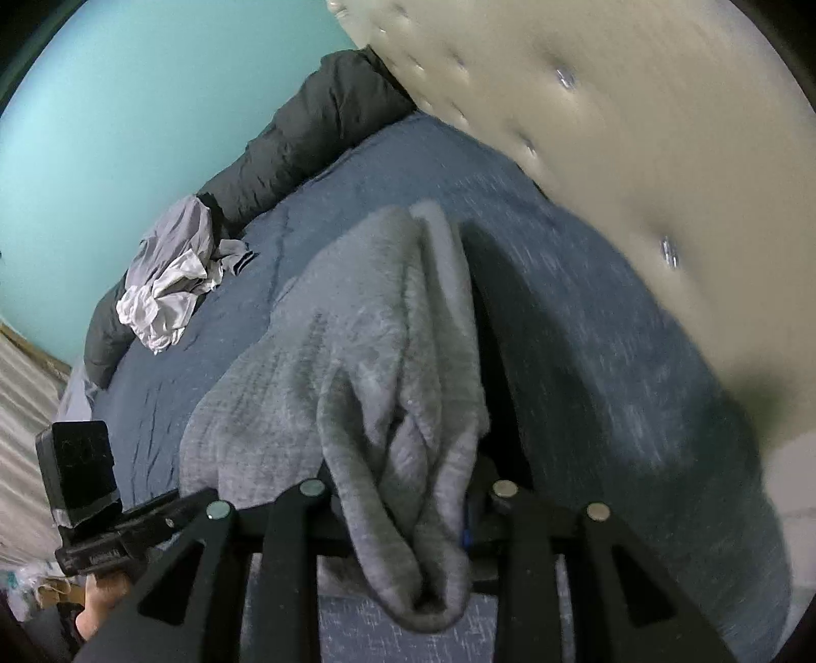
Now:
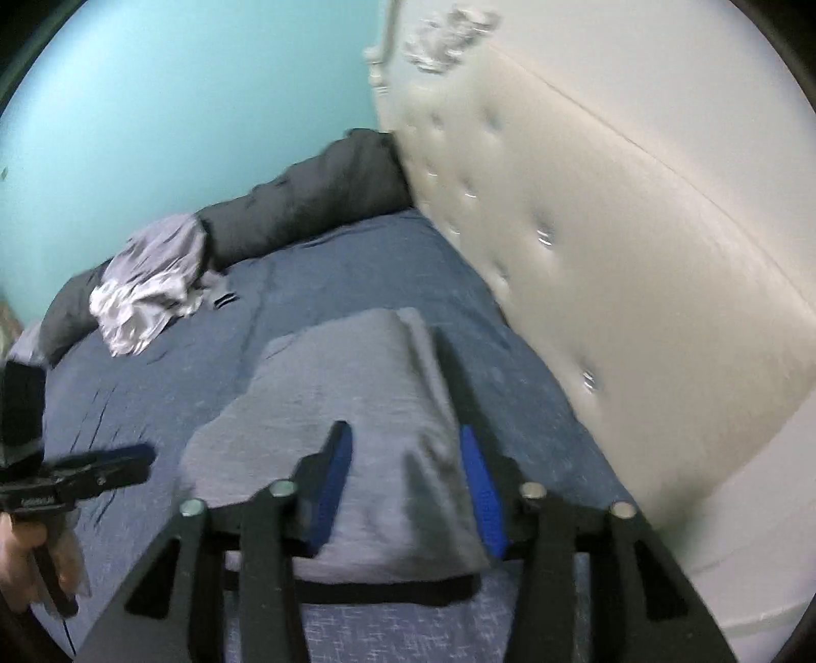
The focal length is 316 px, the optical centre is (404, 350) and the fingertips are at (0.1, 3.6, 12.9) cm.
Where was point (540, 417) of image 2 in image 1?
[614, 309]
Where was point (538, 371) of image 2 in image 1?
[601, 249]
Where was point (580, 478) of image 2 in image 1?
[676, 384]
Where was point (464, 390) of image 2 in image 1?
[513, 286]
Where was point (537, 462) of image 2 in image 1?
[620, 371]
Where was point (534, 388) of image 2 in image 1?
[600, 272]
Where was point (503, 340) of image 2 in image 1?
[548, 219]
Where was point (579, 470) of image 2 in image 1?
[674, 374]
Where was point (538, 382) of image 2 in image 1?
[604, 263]
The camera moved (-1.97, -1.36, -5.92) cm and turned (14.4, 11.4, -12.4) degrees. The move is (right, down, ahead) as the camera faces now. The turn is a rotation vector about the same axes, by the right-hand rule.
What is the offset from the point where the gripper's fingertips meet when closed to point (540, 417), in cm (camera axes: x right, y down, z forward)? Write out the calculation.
Match in image 1: (614, 309)
Lens distortion: too large to triangulate
Depth ~ 24.5 cm
Right of the camera ~ 11.5 cm
Down from the camera ~ 5.6 cm
Offset = (right, down, depth) - fingertips = (11.5, 5.6, 24.5) - (0.1, 3.6, 12.9) = (11.4, 2.0, 11.6) cm
Between the fingers? no
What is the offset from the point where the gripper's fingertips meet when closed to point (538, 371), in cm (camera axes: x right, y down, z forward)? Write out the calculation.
Match in image 1: (601, 249)
Lens distortion: too large to triangulate
Depth ~ 27.8 cm
Right of the camera ~ 12.7 cm
Down from the camera ~ 2.0 cm
Offset = (right, down, depth) - fingertips = (12.7, 2.0, 27.8) - (0.1, 3.6, 12.9) = (12.6, -1.6, 14.9) cm
Between the fingers? no
